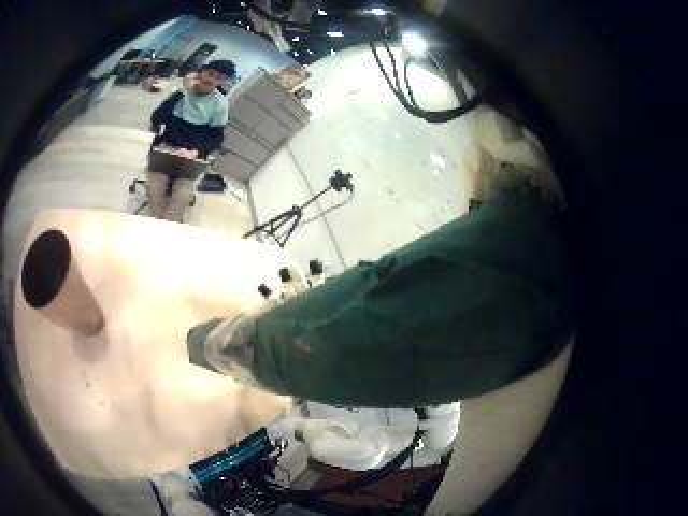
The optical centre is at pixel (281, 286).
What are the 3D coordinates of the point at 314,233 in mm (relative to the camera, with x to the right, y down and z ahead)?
(272, -467, 1364)

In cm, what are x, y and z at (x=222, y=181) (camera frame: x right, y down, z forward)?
(-76.2, -129.4, 169.3)

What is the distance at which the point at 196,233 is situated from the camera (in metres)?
0.544

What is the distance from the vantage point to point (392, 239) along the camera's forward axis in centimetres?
96.5

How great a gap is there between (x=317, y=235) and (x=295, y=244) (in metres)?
0.235

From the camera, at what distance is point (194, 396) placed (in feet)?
1.136

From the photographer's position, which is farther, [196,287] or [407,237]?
[407,237]

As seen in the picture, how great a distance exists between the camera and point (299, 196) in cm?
150.5

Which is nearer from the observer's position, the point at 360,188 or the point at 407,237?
the point at 407,237

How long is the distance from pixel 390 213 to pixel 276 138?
1.678 metres

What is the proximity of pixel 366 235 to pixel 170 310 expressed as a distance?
1.245 metres

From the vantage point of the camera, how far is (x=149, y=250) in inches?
15.47

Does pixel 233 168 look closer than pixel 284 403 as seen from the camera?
No

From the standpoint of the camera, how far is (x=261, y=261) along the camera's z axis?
767 millimetres

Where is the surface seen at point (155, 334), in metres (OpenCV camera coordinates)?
(-0.336, 0.127, 0.340)

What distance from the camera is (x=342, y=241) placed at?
121.1cm

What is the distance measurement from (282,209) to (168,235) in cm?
141.6

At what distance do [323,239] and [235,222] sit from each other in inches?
40.91

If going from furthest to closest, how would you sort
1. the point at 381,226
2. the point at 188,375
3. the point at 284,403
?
1. the point at 381,226
2. the point at 284,403
3. the point at 188,375

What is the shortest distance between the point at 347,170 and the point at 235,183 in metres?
1.539

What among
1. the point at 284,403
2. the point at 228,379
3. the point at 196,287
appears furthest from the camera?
the point at 284,403

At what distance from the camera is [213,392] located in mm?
391

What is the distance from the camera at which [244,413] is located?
42.0 centimetres
